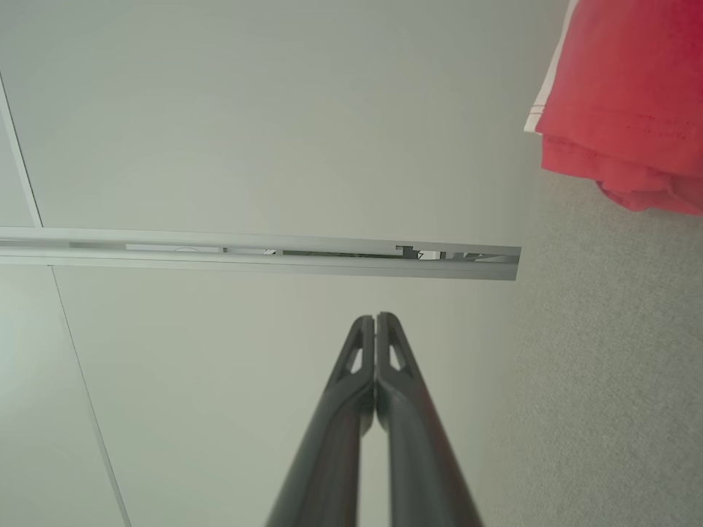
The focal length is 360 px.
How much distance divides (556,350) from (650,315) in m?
0.110

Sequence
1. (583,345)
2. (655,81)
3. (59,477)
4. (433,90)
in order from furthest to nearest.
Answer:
(59,477), (433,90), (583,345), (655,81)

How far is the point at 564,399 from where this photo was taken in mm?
262

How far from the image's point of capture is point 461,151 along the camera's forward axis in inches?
26.02

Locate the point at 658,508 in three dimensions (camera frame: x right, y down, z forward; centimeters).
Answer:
(15.8, 12.6, 16.1)

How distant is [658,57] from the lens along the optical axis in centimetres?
14.5

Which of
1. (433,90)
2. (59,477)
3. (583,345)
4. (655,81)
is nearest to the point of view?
(655,81)

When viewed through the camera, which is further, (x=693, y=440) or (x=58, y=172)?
(x=58, y=172)

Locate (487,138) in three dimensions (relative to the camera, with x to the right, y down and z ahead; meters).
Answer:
(0.243, -0.223, 0.650)

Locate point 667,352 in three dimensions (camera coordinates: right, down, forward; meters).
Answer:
(0.163, 0.046, 0.170)

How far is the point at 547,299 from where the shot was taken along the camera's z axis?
0.312 metres

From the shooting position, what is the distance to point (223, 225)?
739 mm

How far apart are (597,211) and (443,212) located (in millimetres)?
446

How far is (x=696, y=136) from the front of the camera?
0.128 m

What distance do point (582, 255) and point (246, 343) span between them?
68.9 cm

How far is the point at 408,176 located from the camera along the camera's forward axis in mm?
683

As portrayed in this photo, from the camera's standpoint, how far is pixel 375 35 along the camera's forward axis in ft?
2.082

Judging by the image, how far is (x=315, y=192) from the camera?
710mm

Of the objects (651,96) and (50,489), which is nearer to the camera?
(651,96)

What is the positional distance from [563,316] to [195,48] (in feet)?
2.353

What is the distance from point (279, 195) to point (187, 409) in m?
0.539

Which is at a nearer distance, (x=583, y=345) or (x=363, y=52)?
(x=583, y=345)

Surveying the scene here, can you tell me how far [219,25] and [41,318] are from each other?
0.702 m
